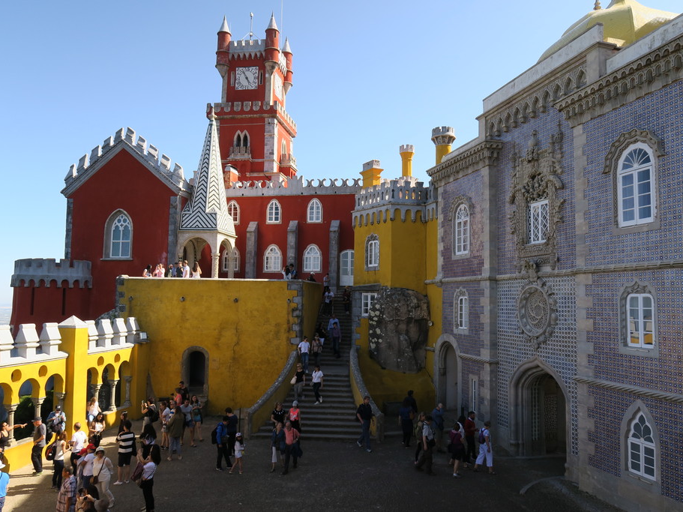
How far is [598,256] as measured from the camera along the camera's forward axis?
40.5 ft

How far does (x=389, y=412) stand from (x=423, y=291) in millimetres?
4934

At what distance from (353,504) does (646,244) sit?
327 inches

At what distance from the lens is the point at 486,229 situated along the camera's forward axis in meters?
16.9

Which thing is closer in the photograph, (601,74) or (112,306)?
(601,74)

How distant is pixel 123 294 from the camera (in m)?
20.7

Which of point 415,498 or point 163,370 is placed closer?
point 415,498

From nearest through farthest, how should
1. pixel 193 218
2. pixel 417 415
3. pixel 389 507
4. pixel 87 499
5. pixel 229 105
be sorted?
pixel 87 499, pixel 389 507, pixel 417 415, pixel 193 218, pixel 229 105

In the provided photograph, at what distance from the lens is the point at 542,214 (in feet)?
48.3

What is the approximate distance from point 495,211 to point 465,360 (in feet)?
16.6

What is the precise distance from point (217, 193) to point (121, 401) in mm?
10710

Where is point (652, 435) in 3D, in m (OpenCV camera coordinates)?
(6.32, 3.64, 10.82)

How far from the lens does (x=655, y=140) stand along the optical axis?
10921mm

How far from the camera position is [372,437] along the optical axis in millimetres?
16620

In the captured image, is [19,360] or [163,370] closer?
[19,360]

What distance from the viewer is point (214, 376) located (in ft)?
67.7

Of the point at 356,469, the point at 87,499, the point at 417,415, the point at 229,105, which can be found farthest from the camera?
the point at 229,105

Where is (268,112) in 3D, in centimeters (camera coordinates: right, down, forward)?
(-504, -984, 3742)

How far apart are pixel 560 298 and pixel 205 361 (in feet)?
46.5

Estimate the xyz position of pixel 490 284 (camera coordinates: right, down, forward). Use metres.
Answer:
(4.59, 0.88, 16.53)

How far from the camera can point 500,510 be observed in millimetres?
11412

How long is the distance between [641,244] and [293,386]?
12.3 meters

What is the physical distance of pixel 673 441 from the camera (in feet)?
33.8
